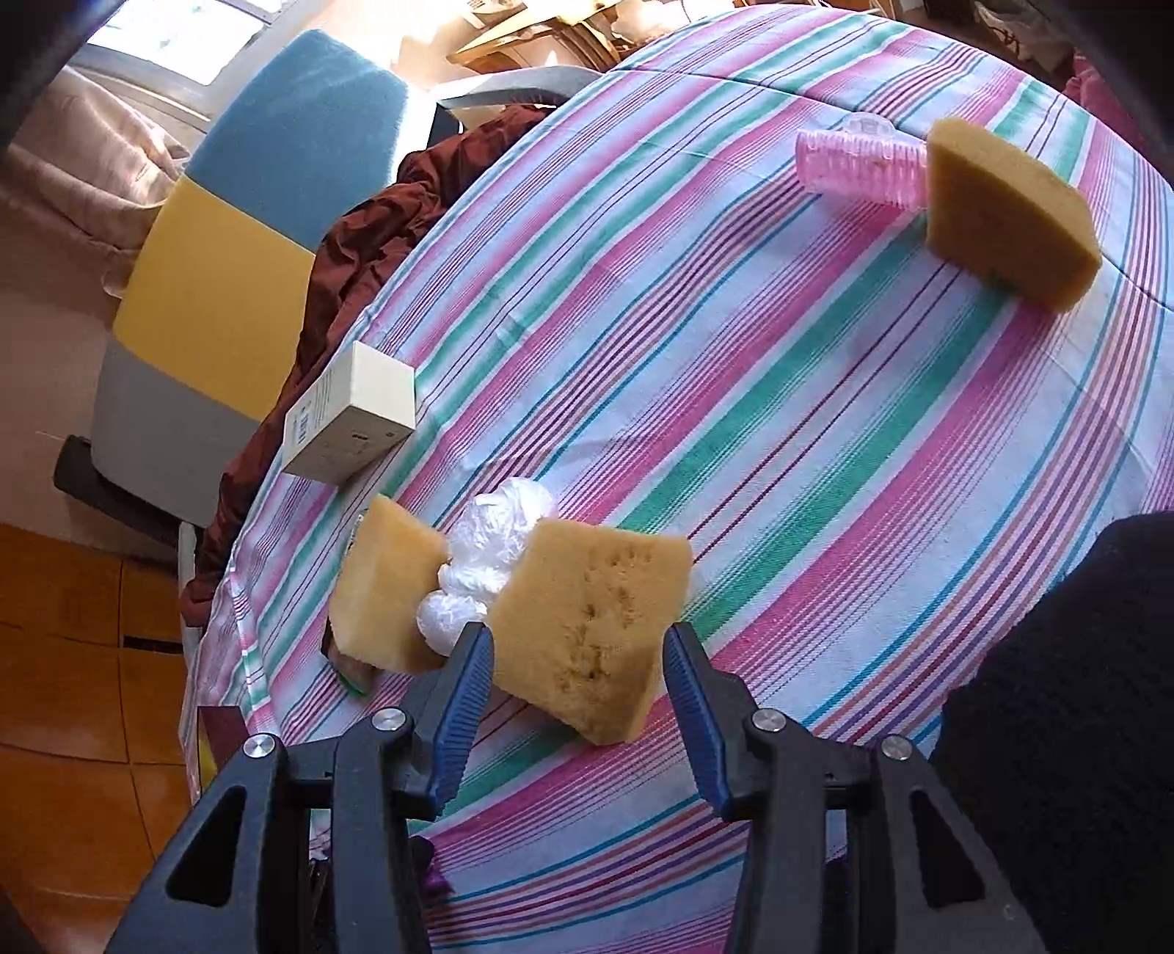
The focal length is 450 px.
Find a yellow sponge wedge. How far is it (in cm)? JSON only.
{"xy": [595, 624], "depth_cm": 15.0}
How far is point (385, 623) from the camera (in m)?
0.189
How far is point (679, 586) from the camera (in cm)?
14.8
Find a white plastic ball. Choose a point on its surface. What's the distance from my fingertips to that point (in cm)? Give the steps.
Where the fingertips would meet: pixel (582, 635), depth ≈ 12.9 cm
White plastic ball: pixel (489, 558), depth ≈ 18.0 cm
Forward = object depth - fingertip depth = 18.0 - 12.9 = 5.1 cm
Right of the fingertips ≈ -3.7 cm
Down from the fingertips ≈ -1.7 cm
Distance = √(forward² + right² + down²) = √(5.1² + (-3.7)² + (-1.7)²) = 6.5 cm
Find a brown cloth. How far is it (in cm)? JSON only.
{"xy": [367, 243], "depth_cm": 45.4}
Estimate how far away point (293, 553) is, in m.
0.316
